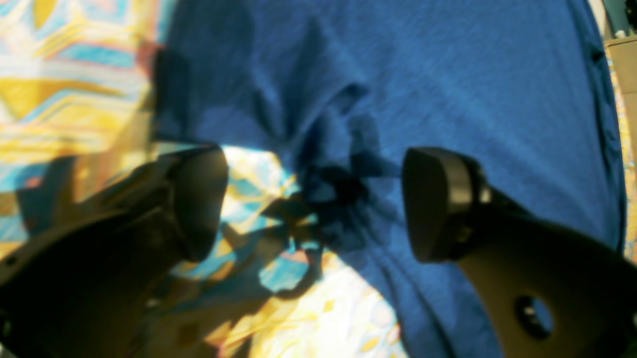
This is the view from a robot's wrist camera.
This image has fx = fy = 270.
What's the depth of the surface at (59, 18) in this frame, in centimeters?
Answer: 9.0 cm
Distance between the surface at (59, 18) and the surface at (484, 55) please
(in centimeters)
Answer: 28.1 cm
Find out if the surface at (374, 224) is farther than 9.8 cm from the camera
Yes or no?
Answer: yes
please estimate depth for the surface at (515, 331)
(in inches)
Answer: 2.5 in
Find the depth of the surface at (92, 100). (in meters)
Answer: 0.094 m
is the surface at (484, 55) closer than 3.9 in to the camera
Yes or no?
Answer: no
